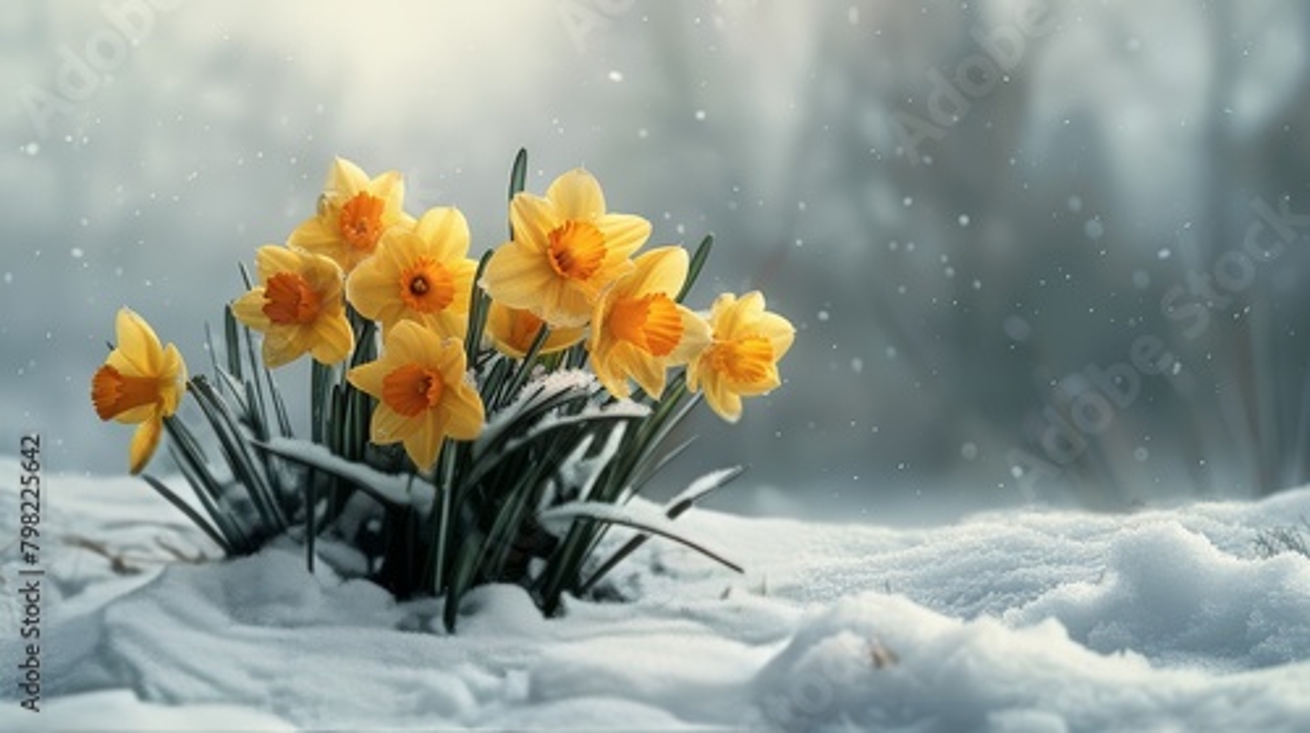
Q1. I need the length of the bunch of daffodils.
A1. 32.1cm.

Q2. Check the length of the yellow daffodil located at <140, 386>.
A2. Approximately 7.2cm.

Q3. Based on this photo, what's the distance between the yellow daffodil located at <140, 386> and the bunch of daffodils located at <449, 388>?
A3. Straight line: 15.8cm.

